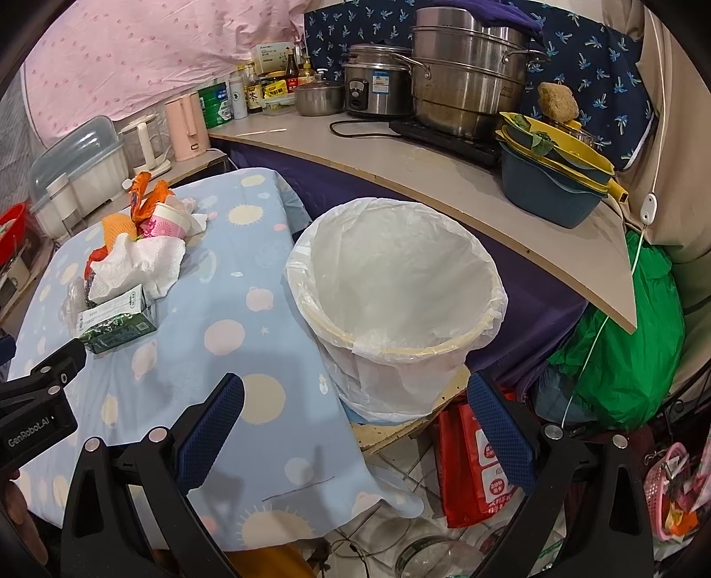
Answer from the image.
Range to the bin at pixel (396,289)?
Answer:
About 478 mm from the camera.
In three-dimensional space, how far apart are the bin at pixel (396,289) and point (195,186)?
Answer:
Just about 493 mm.
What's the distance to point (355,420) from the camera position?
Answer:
That's 297 mm.
